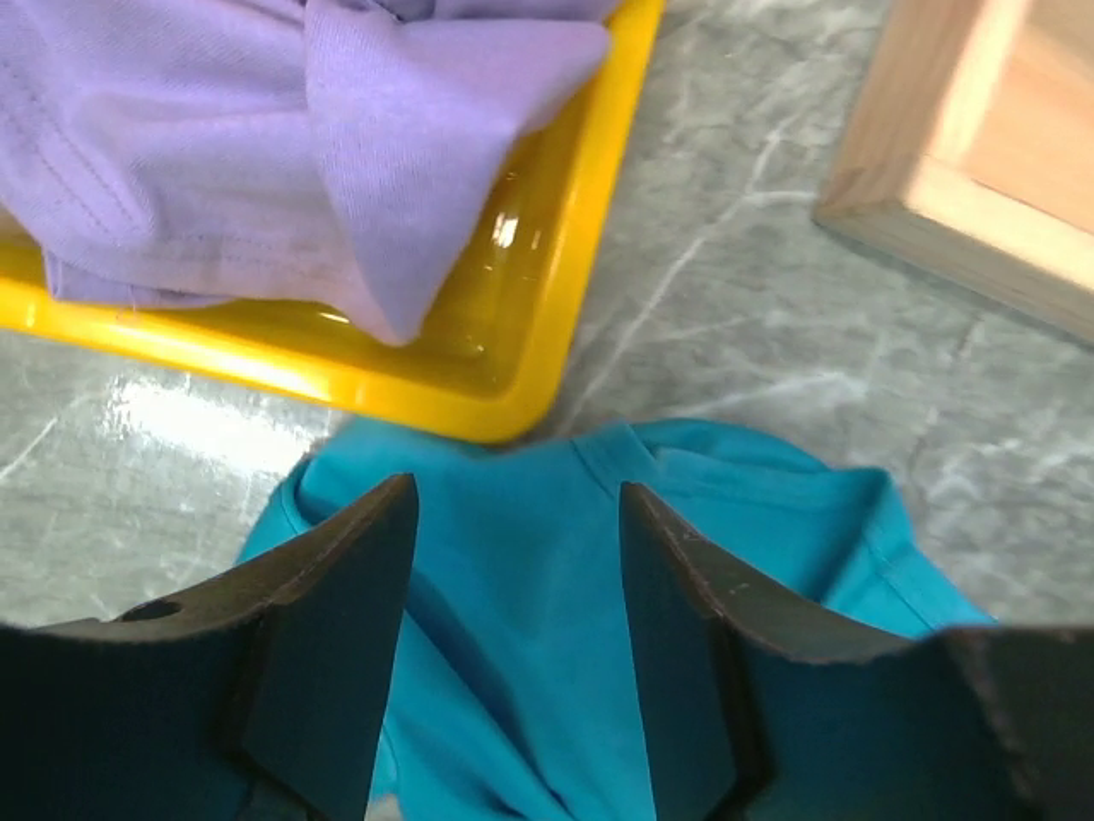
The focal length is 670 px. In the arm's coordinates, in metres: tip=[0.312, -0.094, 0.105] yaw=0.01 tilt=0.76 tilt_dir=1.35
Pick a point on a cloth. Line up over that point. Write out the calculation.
Cloth: at (202, 153)
Spot straight below the gripper: (497, 461)
Error right in the image ~ -0.062 m
Error up in the image ~ 0.070 m
Image right, in the arm's axes = (cos(yaw), sin(yaw)) = (cos(0.01), sin(0.01)) = (1.000, 0.010)
Image up, in the arm's axes = (-sin(yaw), cos(yaw)) = (-0.010, 1.000)
Move = error right * image right + error up * image up = -0.062 * (1.000, 0.010) + 0.070 * (-0.010, 1.000) = (-0.063, 0.069) m
Target = tip + move = (0.312, -0.094) + (-0.063, 0.069) = (0.249, -0.025) m
Distance to move = sqrt((-0.063)**2 + 0.069**2) = 0.093 m
Lined up before moving (within 0.02 m)? 0.093 >= 0.02, so no
